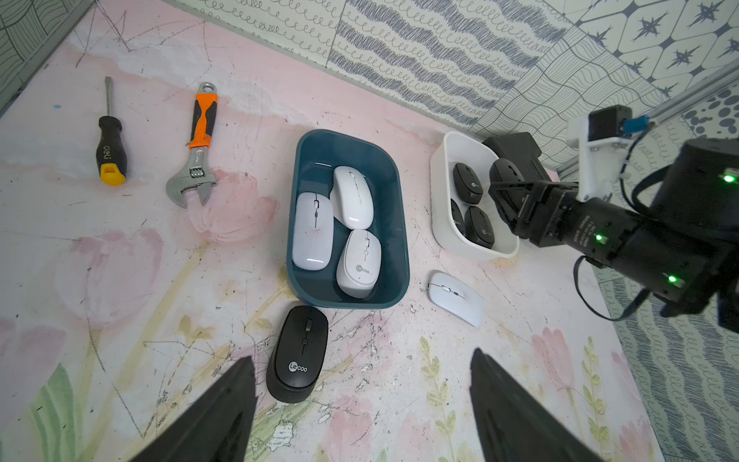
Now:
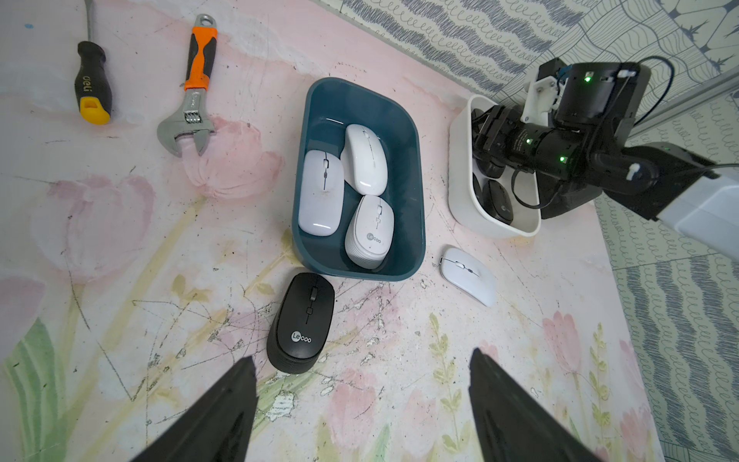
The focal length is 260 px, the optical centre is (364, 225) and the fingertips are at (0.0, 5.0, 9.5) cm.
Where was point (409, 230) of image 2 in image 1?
[395, 259]
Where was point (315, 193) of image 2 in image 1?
[307, 231]
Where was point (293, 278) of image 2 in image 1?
[289, 311]
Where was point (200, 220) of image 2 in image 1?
[203, 263]
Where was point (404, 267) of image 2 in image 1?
[392, 295]
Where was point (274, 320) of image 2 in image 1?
[272, 352]
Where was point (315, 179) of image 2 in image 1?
[307, 219]
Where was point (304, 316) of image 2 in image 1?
[300, 346]
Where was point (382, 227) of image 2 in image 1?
[369, 258]
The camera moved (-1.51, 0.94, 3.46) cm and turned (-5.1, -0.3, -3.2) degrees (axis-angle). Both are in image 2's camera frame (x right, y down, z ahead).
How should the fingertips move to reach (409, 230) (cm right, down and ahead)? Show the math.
Same point in image 1: (395, 259)
Lens distortion: small
With the camera's turn undone = (395, 259) rotated by (5.1, 0.3, 3.2) degrees = (395, 237)
Disparity in x = 395 - 409 = -14 px
Pixels from centre = 395 - 364 = 31 px
Depth = (focal length · move right - pixels from centre · move ahead) / disparity = (260 · (-1.51) - 31 · 3.46) / (-14) = (-392.6 - 107.26) / (-14) = -499.86 / (-14) = 35.7 cm
Right of the camera = (x - centre x) · depth / focal length = (409 - 364) · 35.7 / 260 = 6.2 cm
Down from the camera = (y - centre y) · depth / focal length = (230 - 225) · 35.7 / 260 = 0.7 cm
Offset = (right, down, depth) - fingertips = (6.2, 0.7, 35.7) - (0.0, 5.0, 9.5) = (6.2, -4.3, 26.2) cm
Would the fingertips close on that exact spot? no
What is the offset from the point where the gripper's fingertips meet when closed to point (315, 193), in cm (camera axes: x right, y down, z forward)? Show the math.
Same point in image 1: (307, 231)
Lens distortion: small, but non-square pixels can throw off triangulation
Depth ≈ 32.2 cm
Right of the camera ≈ -6.0 cm
Down from the camera ≈ -3.7 cm
Offset = (right, down, depth) - fingertips = (-6.0, -3.7, 32.2) - (0.0, 5.0, 9.5) = (-6.0, -8.7, 22.7) cm
Would the fingertips close on that exact spot? no
